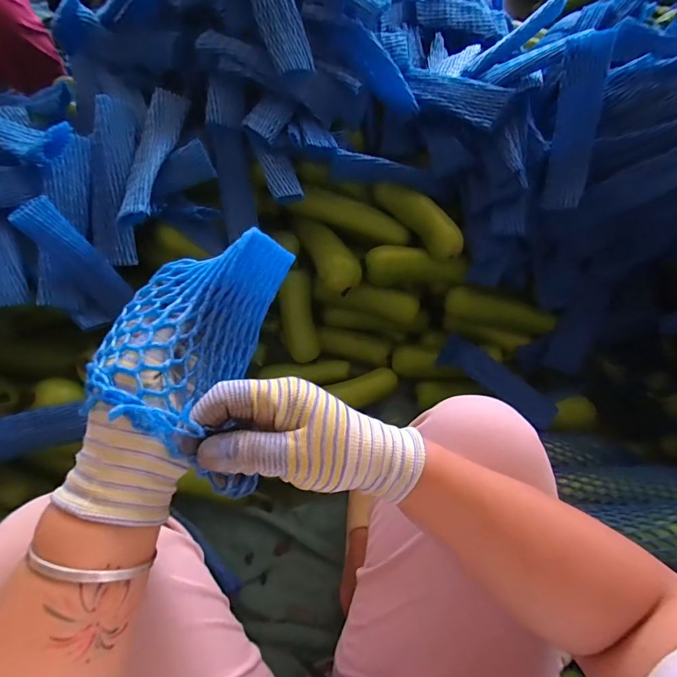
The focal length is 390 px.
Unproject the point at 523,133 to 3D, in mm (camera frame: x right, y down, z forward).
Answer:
(287, -319, 605)

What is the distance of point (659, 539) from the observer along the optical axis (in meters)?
0.468

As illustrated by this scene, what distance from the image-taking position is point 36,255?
521mm

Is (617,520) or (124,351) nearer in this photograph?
(124,351)

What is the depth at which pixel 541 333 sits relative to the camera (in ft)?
2.315

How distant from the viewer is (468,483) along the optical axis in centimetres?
25.2

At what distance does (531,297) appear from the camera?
2.257 ft

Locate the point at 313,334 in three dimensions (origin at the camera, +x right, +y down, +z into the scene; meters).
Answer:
(-0.047, -0.008, 0.747)

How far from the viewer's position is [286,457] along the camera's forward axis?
0.225 m

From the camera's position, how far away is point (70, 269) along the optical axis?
51.1 centimetres

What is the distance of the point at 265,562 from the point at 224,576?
8.4cm

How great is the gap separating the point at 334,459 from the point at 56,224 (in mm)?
470

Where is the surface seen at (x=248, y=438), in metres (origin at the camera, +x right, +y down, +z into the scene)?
(-0.053, 0.058, 0.228)

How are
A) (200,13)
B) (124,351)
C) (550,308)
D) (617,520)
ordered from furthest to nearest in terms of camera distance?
(550,308) → (200,13) → (617,520) → (124,351)

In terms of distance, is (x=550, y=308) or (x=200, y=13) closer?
(x=200, y=13)

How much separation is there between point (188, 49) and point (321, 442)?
0.668 meters

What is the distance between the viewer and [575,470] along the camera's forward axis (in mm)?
582

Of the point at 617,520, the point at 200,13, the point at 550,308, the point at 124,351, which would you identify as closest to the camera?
the point at 124,351

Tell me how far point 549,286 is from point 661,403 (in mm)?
246

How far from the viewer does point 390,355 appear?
767 millimetres

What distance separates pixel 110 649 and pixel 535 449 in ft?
1.079

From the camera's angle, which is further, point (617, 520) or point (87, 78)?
point (87, 78)

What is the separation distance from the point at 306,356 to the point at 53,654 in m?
0.578
